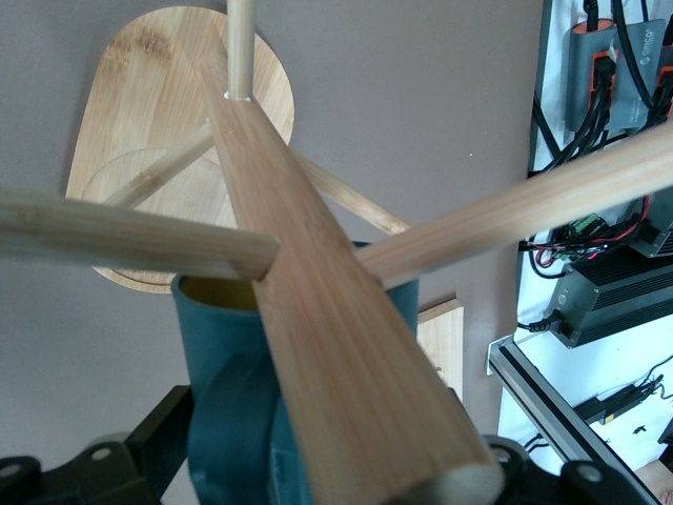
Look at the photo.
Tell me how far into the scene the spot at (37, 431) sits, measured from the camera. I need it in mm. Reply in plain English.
Close to 398 millimeters.
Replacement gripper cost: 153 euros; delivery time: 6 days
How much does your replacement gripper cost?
The replacement gripper costs 153 euros.
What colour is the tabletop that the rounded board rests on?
Grey
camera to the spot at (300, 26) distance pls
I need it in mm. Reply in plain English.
277 millimeters from the camera.
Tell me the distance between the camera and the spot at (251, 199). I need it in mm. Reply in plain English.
Its depth is about 102 millimeters.
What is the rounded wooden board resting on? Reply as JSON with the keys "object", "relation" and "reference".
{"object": "rounded wooden board", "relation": "on", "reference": "table"}
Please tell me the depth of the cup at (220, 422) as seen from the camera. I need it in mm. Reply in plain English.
94 millimeters or so.
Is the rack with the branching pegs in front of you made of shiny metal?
No, the rack with the branching pegs is made of wood.
